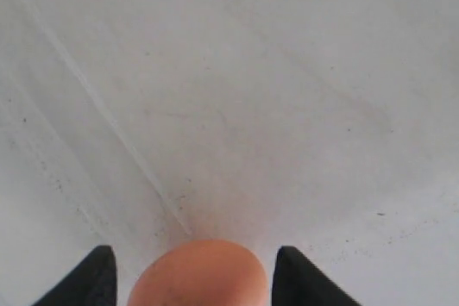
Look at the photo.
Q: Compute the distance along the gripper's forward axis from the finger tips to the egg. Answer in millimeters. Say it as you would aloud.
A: Fourteen millimetres
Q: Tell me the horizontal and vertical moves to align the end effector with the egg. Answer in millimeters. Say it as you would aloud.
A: Right by zero millimetres, then down by twenty millimetres
